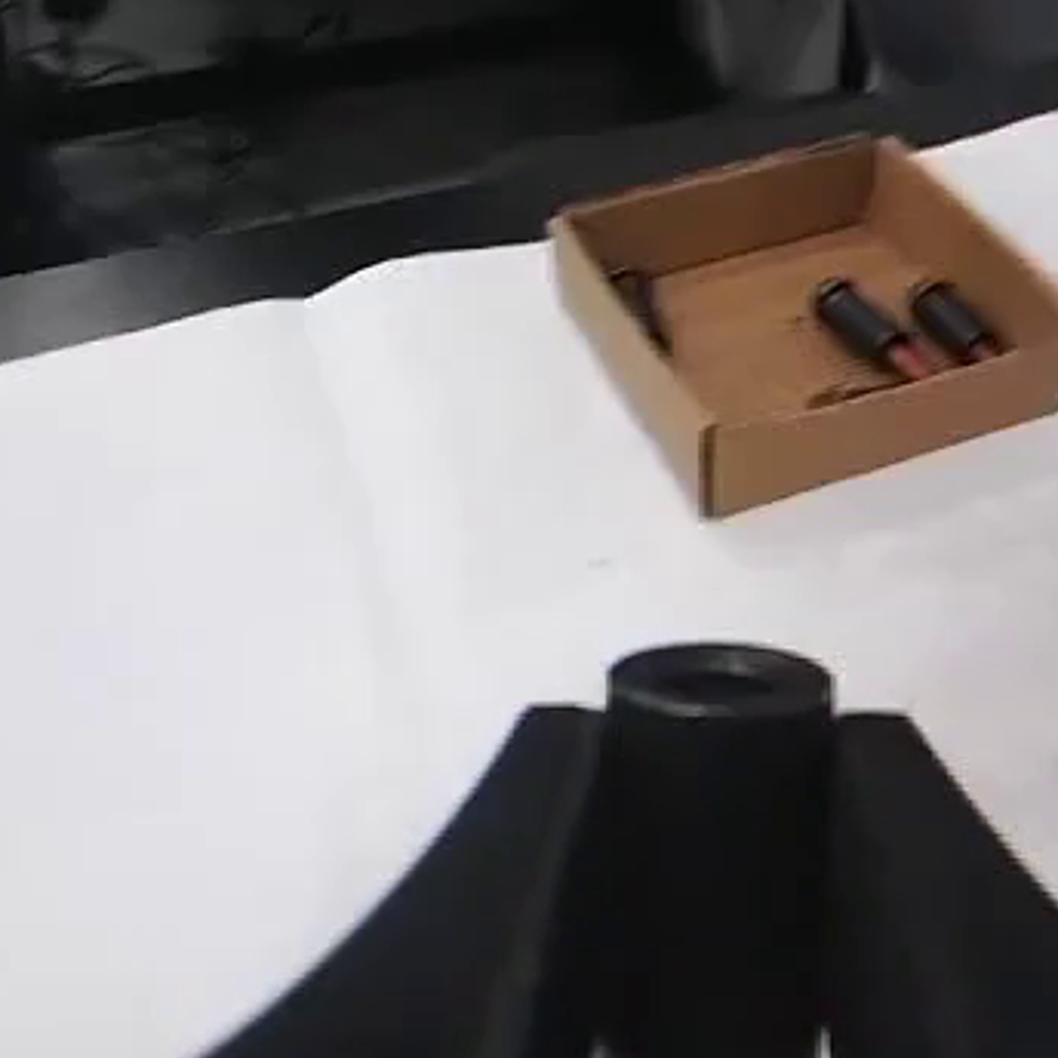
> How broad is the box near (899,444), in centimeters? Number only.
16.4
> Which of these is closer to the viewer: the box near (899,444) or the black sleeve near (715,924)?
black sleeve
